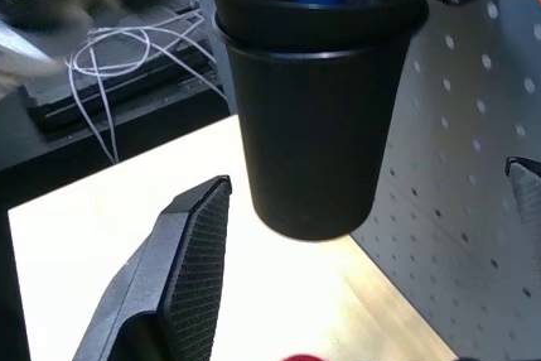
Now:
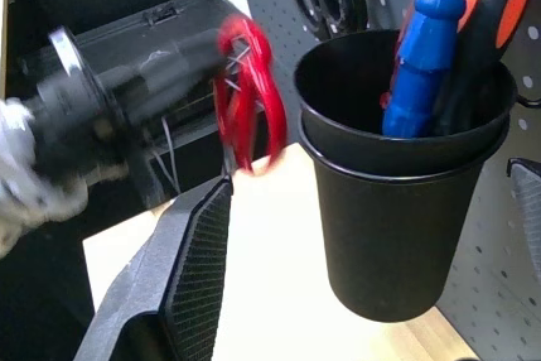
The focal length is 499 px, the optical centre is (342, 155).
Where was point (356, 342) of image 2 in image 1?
[294, 299]
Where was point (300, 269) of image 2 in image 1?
[239, 230]
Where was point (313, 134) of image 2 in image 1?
[223, 19]
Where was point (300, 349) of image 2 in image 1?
[237, 307]
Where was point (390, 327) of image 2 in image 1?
[329, 283]
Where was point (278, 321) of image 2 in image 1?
hidden
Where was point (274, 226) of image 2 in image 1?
hidden
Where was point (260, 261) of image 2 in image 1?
hidden
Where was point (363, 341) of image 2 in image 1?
[302, 298]
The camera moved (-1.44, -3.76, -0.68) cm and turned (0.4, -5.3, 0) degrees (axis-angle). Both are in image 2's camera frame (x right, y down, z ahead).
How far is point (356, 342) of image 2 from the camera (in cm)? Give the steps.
In image 1: (294, 299)
Lens distortion: small
Without the rotation = (294, 299) rotated by (-0.4, 5.3, 0) degrees = (340, 302)
Parallax in y = 302 - 342 = -40 px
Pixels from centre = 302 - 155 = 147 px
Depth = (focal length * move down - pixels from centre * move ahead) / parallax = (499 * (-3.76) - 147 * (-0.68)) / (-40) = (-1876.24 - (-99.96)) / (-40) = -1776.28 / (-40) = 44.4 cm
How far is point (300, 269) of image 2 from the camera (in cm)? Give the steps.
In image 1: (239, 230)
Lens distortion: small
Without the rotation = (239, 230) rotated by (-0.4, 5.3, 0) degrees = (286, 232)
Parallax in y = 232 - 269 = -37 px
Pixels from centre = 232 - 155 = 77 px
Depth = (focal length * move down - pixels from centre * move ahead) / parallax = (499 * (-3.76) - 77 * (-0.68)) / (-37) = (-1876.24 - (-52.36)) / (-37) = -1823.88 / (-37) = 49.3 cm
